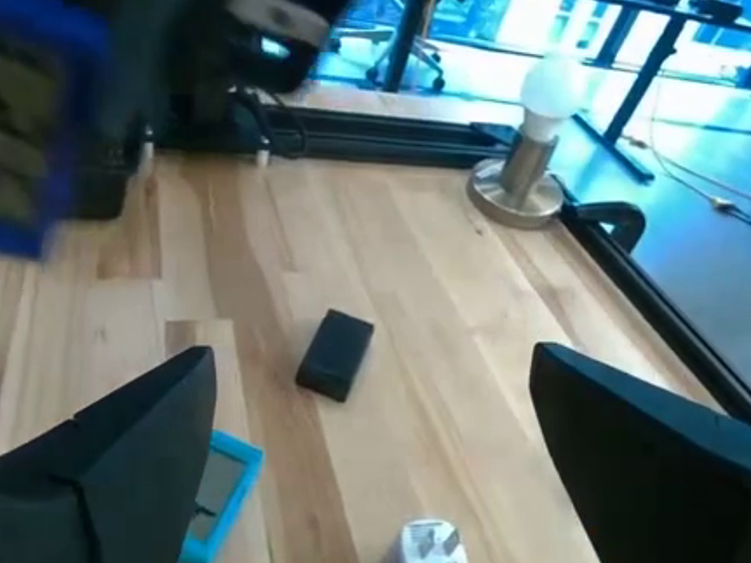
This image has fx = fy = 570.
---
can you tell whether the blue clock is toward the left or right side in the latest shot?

Left.

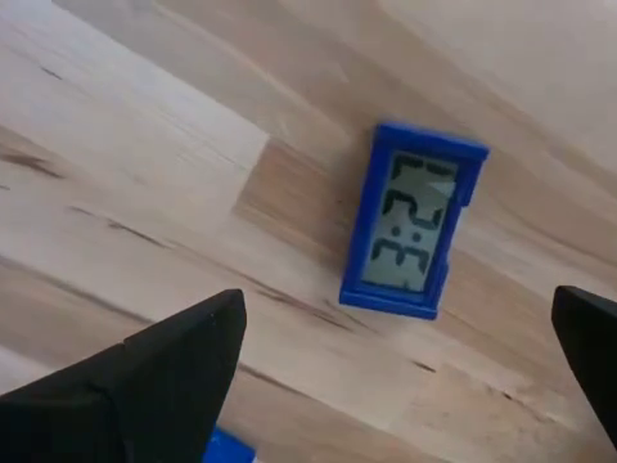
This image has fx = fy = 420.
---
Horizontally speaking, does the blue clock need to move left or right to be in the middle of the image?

Left.

